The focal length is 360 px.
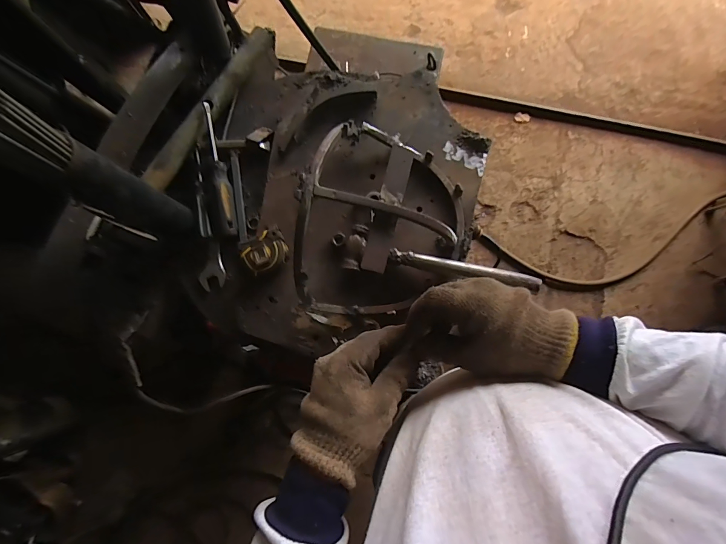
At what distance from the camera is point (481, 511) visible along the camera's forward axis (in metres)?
0.21

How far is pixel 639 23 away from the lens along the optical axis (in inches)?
54.42

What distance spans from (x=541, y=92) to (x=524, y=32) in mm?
261

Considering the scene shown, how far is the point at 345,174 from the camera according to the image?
1.631 feet

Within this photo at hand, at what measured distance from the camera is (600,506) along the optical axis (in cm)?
18.9

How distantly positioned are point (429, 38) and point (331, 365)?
1480 millimetres

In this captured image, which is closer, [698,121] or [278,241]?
[278,241]

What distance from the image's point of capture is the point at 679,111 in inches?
51.23

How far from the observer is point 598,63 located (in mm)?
1308

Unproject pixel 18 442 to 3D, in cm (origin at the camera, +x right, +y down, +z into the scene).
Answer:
(-98.2, 48.7, 101.2)

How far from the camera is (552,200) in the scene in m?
1.28

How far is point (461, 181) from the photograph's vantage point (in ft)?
1.56

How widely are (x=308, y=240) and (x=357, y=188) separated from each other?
103 mm

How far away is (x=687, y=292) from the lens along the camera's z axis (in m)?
1.18

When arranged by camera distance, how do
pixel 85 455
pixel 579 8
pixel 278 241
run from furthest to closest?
pixel 579 8 → pixel 85 455 → pixel 278 241

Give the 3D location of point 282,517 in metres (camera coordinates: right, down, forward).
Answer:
(-0.065, 0.199, 0.288)

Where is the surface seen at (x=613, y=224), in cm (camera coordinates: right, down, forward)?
(89.5, -17.0, 127.1)

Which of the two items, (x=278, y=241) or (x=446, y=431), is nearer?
(x=446, y=431)

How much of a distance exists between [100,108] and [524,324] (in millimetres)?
617

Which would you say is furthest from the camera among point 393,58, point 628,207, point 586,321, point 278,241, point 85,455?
point 628,207

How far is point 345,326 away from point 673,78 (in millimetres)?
1590

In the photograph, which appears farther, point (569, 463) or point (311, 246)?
point (311, 246)

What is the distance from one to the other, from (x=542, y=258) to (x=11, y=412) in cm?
180.3
